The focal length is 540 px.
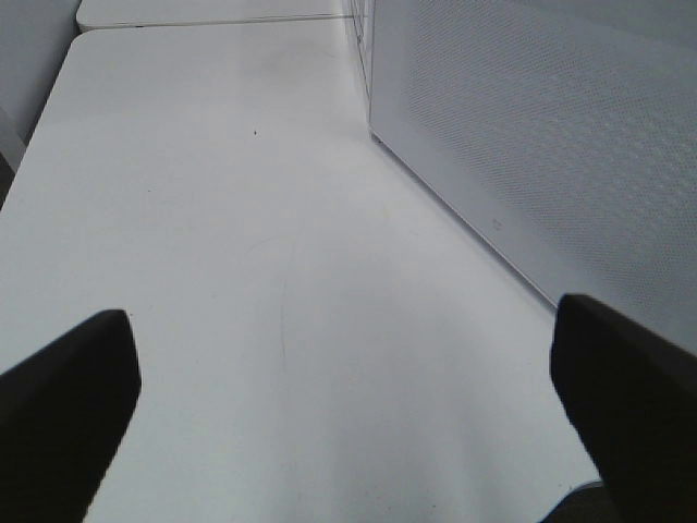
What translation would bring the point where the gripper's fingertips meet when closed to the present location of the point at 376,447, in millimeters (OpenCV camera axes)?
(19, 101, 221)

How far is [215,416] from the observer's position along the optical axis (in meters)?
0.356

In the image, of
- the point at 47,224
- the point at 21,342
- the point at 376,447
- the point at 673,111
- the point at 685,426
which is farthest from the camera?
the point at 47,224

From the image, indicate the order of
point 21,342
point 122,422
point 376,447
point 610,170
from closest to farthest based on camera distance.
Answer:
point 122,422
point 610,170
point 376,447
point 21,342

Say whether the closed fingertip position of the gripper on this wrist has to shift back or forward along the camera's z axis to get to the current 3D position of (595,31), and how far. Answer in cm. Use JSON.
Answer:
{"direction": "forward", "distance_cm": 15.6}

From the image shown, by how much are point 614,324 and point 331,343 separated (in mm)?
302

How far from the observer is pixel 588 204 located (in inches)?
12.81

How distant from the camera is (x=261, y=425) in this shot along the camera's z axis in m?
0.351

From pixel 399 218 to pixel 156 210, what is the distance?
0.215m

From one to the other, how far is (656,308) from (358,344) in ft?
0.622

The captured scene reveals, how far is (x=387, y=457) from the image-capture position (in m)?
0.338

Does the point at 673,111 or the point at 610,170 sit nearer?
the point at 673,111

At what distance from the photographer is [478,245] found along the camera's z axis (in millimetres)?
450

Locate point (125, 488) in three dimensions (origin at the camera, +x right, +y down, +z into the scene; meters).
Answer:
(-0.133, 0.151, 0.327)

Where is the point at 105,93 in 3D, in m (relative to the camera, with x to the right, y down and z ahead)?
(-0.264, -0.158, 0.592)

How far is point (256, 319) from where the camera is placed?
0.404 meters

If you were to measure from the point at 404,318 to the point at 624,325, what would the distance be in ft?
1.005

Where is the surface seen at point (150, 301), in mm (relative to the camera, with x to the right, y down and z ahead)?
(-150, 49, 415)

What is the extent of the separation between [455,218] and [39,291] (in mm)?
342

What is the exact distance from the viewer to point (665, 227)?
11.25 inches

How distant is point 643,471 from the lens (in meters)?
0.090

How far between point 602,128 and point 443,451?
214mm

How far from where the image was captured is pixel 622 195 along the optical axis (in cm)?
30.2

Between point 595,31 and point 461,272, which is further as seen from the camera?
point 461,272

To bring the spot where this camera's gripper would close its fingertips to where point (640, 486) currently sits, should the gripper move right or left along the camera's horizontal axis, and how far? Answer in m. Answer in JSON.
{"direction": "right", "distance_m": 0.050}

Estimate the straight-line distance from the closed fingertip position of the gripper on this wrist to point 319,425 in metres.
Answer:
0.248
